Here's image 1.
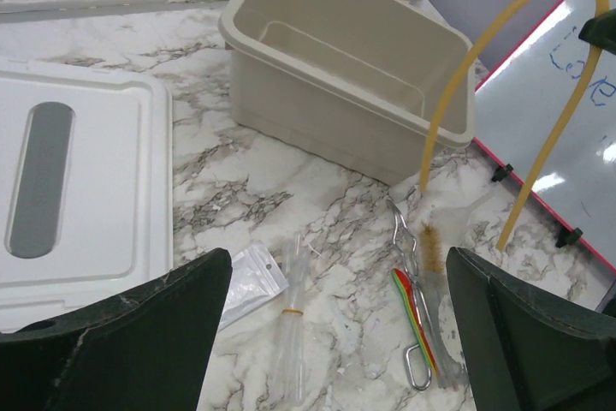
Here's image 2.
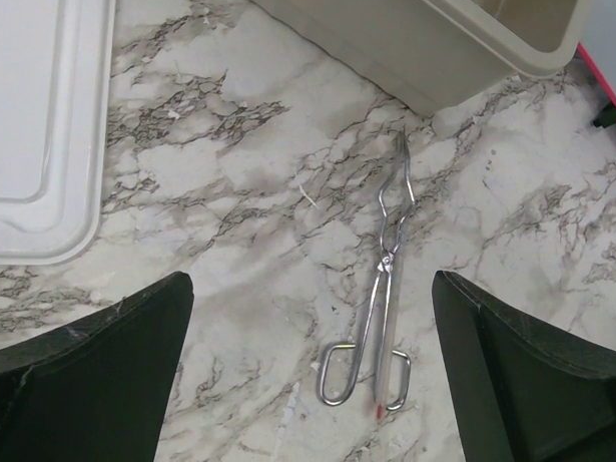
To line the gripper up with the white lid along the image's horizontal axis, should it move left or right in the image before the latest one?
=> left
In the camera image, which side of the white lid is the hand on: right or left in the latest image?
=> right
